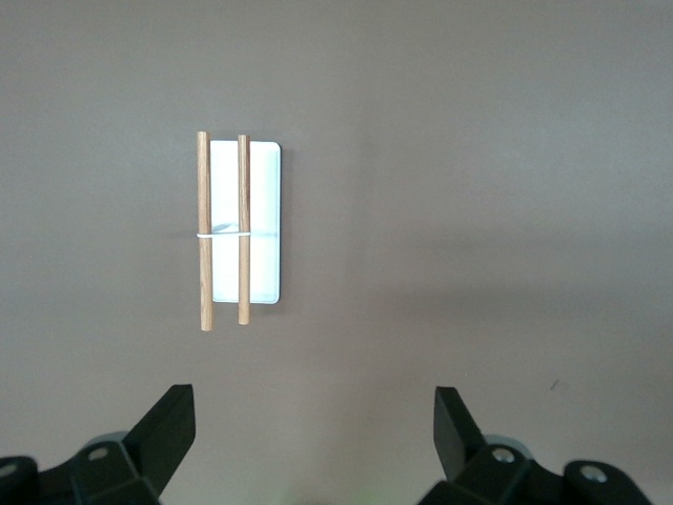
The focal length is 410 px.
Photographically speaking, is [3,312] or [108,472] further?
[3,312]

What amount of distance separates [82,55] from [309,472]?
72.8 cm

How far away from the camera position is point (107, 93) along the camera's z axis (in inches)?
23.06

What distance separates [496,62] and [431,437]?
1.911 feet

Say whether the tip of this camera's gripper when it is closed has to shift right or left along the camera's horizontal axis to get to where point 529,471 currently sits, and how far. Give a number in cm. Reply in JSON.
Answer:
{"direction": "right", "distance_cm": 5.8}

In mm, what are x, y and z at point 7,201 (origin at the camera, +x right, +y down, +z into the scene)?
(-500, -84, 609)

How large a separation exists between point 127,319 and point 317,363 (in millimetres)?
305

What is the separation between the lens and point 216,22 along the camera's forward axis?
0.571 m

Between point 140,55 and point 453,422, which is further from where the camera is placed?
point 140,55

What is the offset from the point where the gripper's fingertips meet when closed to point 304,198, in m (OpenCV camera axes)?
(-0.042, -0.149, 0.442)

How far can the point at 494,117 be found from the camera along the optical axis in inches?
23.14

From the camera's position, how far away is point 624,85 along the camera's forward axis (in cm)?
58.0

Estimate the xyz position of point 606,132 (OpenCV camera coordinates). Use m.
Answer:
(0.389, -0.182, 0.590)

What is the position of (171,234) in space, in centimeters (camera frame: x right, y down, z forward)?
(-25.4, -3.5, 61.5)

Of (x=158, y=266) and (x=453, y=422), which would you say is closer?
(x=453, y=422)

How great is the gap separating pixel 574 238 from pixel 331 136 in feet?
1.300

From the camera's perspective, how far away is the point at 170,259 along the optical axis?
62.1 cm

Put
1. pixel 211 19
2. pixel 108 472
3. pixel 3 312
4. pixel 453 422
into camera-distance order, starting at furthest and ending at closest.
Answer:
pixel 3 312 → pixel 211 19 → pixel 453 422 → pixel 108 472

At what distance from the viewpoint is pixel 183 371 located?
0.648 m

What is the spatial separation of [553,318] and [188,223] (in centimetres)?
58.0

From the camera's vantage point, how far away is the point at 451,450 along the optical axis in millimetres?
126

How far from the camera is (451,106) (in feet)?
1.922

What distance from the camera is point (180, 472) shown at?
67.5 centimetres

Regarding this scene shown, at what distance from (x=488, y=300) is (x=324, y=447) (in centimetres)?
35.6

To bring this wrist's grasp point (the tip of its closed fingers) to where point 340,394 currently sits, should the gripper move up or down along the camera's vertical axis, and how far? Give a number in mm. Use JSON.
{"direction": "down", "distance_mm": 157}

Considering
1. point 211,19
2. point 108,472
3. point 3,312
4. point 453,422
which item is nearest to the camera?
point 108,472

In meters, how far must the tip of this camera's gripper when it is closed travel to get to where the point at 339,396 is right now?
0.514
